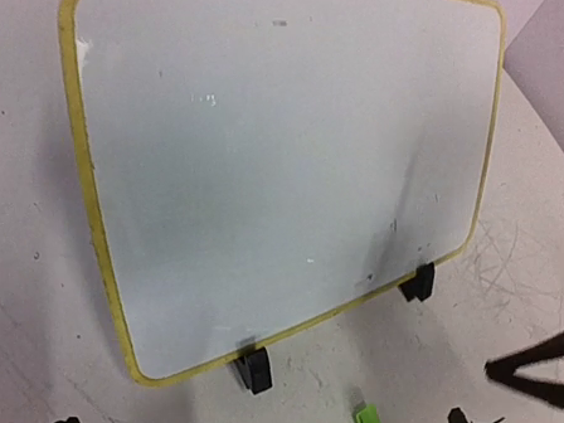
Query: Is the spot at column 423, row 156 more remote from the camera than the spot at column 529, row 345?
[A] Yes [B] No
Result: [B]
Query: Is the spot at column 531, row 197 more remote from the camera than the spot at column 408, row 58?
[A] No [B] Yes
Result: [B]
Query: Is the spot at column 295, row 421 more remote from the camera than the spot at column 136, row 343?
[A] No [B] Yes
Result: [B]
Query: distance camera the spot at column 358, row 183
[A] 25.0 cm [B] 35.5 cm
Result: [A]
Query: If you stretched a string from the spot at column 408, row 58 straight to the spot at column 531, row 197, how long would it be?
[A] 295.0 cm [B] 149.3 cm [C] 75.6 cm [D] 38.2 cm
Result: [D]
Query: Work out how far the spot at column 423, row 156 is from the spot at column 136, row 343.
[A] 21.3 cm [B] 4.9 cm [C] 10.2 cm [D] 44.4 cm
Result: [A]
